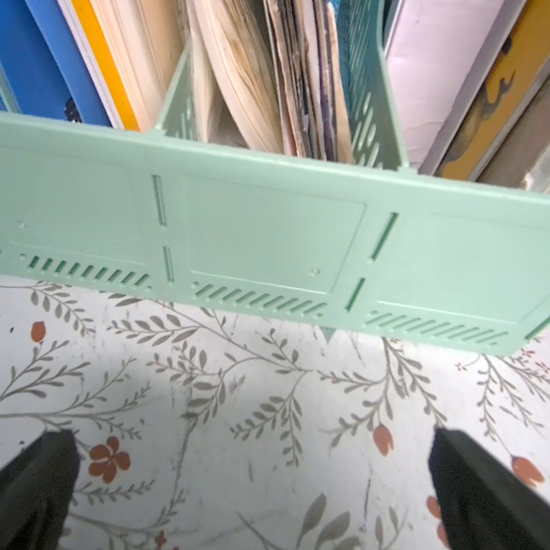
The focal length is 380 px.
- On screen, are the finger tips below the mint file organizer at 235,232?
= yes
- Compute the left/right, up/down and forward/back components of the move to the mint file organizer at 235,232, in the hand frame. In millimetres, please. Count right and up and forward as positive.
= [-5, 23, 69]
